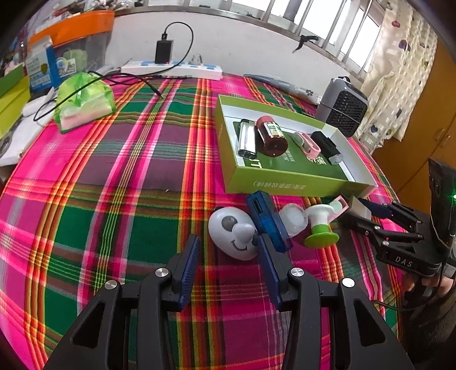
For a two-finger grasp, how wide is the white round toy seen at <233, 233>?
My estimate is 3.3 centimeters.
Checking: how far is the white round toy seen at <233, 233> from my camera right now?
11.5 centimeters from the camera.
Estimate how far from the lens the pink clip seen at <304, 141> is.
Roughly 23.7 centimeters.
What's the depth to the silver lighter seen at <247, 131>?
Roughly 21.4 centimeters.
